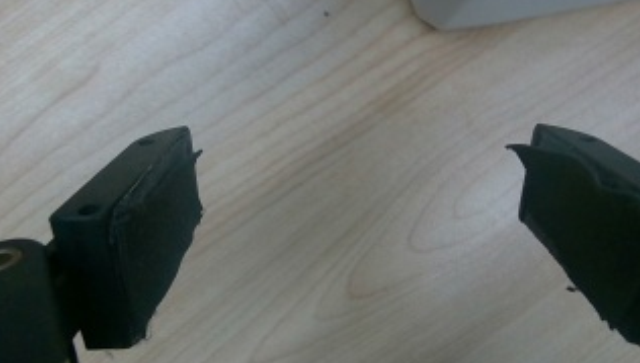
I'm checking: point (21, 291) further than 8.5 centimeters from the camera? No.
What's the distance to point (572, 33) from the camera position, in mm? I'd estimate 174 millimeters.
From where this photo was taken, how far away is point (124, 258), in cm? 7.4 centimeters from the camera.
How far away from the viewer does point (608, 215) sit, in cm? Around 7.6 centimeters.
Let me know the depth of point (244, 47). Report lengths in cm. That's 17.4 centimeters.
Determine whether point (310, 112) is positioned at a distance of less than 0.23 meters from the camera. Yes.
